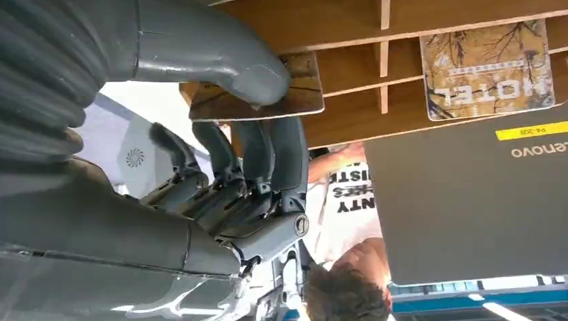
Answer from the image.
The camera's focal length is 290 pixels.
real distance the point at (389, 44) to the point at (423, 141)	21.4 centimeters
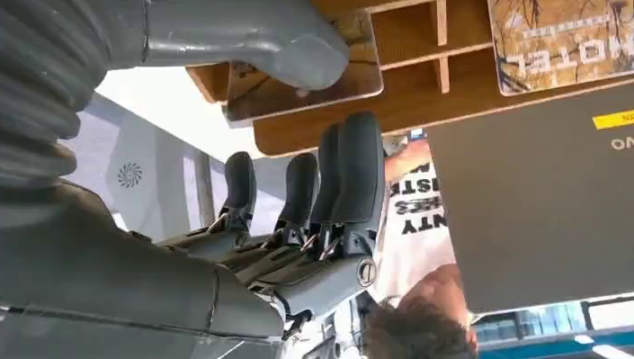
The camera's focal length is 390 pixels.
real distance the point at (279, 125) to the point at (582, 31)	13.8 centimeters
